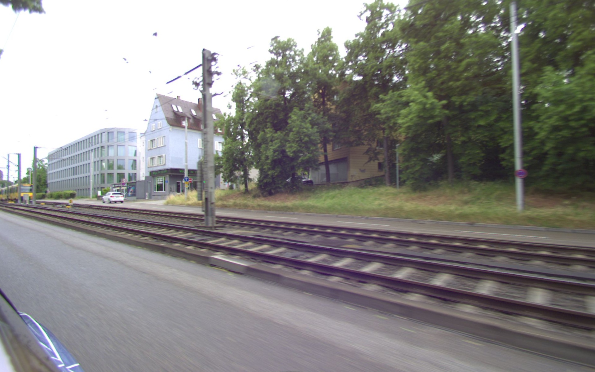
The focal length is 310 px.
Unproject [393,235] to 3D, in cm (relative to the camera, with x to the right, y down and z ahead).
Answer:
(336, 164, 1037)

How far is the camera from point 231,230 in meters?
11.8

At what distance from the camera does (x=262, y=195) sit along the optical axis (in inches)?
1189

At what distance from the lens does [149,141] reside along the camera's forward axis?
54.2 meters

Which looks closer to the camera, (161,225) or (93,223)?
(161,225)

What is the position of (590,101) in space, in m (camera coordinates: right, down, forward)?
(12.13, -3.31, 12.58)

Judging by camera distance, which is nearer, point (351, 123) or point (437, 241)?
point (437, 241)

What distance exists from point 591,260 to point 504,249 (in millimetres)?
2148

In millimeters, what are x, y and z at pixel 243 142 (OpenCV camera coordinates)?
(-4922, -4081, 30636)

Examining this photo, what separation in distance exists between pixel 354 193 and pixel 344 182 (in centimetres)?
1112

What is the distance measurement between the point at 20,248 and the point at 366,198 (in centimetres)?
1927

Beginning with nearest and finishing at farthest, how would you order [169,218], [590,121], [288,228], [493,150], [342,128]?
[288,228]
[590,121]
[169,218]
[493,150]
[342,128]

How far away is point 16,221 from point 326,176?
29.5 m

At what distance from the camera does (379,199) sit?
72.0 ft

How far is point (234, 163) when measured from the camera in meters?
31.8

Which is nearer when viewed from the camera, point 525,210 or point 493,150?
point 525,210

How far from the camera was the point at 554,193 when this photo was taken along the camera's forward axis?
54.4ft

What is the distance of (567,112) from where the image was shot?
1277 centimetres

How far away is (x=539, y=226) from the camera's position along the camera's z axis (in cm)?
1363

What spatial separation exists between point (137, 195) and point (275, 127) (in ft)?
131

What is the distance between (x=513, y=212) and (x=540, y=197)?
3195 mm

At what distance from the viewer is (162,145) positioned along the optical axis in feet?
168

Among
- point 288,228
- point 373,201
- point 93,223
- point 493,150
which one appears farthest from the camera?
point 493,150
